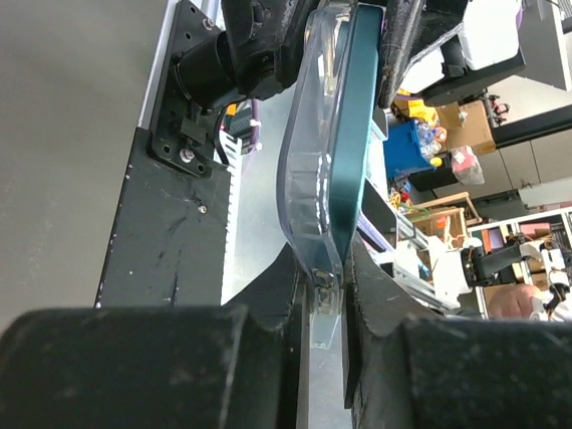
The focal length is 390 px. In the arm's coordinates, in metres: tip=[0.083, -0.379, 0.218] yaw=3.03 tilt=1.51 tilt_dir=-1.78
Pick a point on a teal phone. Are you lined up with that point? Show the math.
Teal phone: pixel (364, 118)
Spot straight below the gripper: (49, 315)
Gap right in the image ≈ -0.059 m (measured in the arm's xy plane; from this camera angle, the point appears right of the landing spot)
Gap up in the image ≈ -0.010 m (measured in the arm's xy plane; from this camera angle, the point appears above the landing spot)
Image right, in the arm's axes = (cos(yaw), sin(yaw)) = (cos(3.03), sin(3.03)) = (-0.994, 0.111)
Image up, in the arm's axes = (-sin(yaw), cos(yaw)) = (-0.111, -0.994)
Move = gap right × image right + gap up × image up = -0.059 × (-0.994, 0.111) + (-0.010) × (-0.111, -0.994) = (0.060, 0.003) m
Goal = tip + move = (0.083, -0.379) + (0.060, 0.003) = (0.143, -0.376) m
Length of the move = √(0.060² + 0.003²) = 0.060 m
Lined up (within 0.02 m)? 0.060 ≥ 0.02, so no
